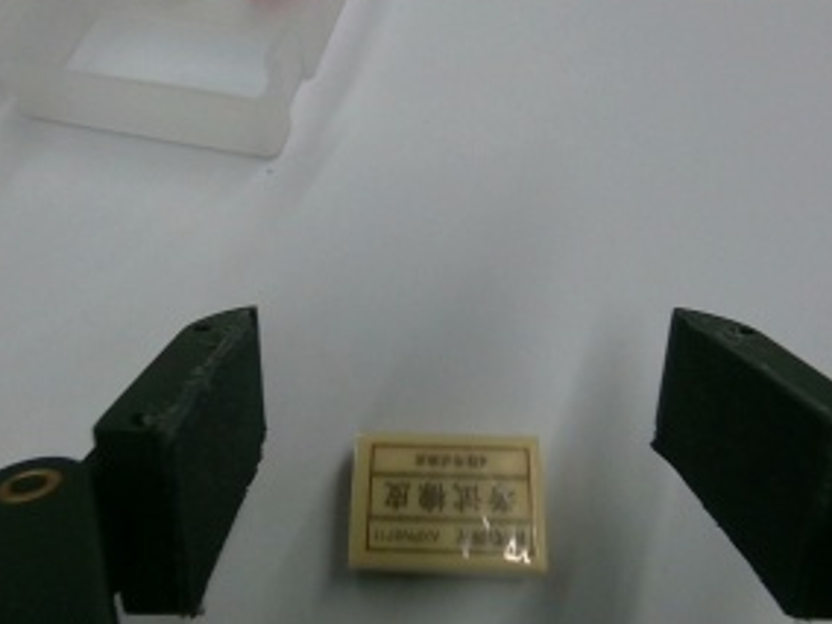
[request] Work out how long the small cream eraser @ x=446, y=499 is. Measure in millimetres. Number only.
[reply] 32
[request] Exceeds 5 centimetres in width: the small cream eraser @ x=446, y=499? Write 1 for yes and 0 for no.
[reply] 0
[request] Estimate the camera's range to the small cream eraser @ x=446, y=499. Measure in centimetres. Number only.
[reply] 10.8
